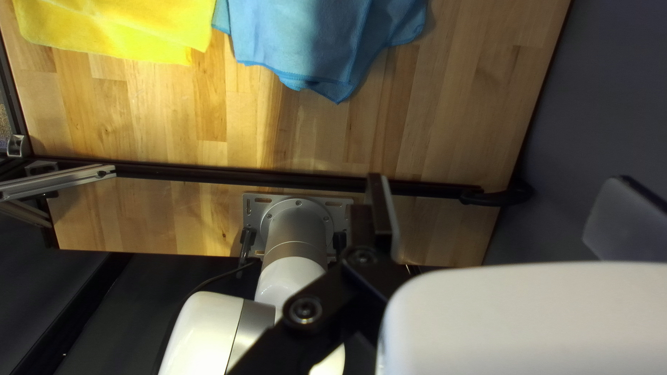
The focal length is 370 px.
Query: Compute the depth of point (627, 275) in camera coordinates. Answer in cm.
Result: around 7.5 cm
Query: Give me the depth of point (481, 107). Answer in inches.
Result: around 22.7 in
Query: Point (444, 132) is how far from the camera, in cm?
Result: around 59.1 cm
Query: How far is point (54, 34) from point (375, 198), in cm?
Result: around 56.5 cm
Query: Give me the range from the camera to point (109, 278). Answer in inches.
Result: around 37.7 in
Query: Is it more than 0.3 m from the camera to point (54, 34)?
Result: yes
